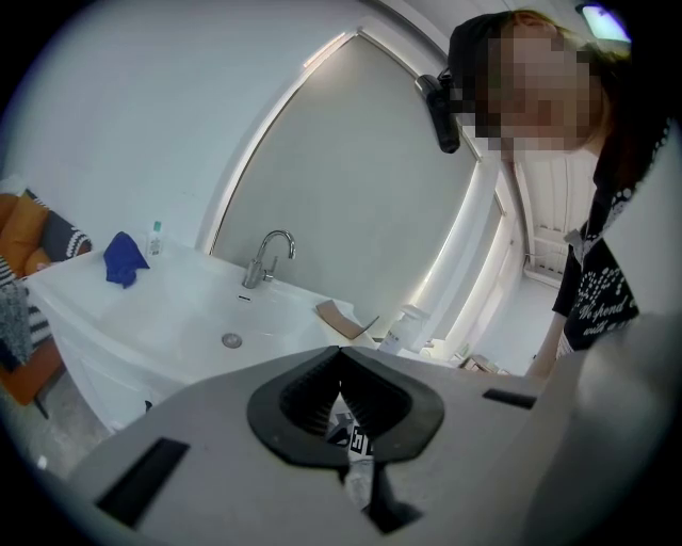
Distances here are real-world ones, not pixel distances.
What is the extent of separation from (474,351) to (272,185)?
359.5cm

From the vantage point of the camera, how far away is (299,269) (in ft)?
2.934

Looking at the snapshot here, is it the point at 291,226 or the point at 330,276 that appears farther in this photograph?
the point at 330,276

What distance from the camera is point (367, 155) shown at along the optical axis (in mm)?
818

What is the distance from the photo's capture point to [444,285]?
1.262m

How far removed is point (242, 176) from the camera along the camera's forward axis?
2.088 ft

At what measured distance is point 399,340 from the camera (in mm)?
421

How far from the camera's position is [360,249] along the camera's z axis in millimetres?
1003

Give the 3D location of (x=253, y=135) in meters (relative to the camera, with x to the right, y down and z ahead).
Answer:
(-0.385, -0.601, 0.541)

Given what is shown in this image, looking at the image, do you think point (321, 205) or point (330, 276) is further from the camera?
point (330, 276)

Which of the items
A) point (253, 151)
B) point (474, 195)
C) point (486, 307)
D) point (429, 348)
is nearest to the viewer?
point (253, 151)

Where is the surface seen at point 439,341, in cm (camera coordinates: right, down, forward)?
(135.0, 97.1, 184.4)

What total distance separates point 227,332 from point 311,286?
1.780 ft

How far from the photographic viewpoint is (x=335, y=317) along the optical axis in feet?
2.283

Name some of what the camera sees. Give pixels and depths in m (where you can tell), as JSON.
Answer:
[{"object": "blue cloth", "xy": [126, 260]}, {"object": "sink basin", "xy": [203, 319], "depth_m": 0.430}, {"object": "spray bottle", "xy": [401, 326], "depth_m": 0.427}, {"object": "chrome tap", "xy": [253, 274], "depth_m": 0.565}]

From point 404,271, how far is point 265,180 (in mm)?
1116

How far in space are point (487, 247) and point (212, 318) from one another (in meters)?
2.754

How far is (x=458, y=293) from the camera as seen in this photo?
1.673 meters
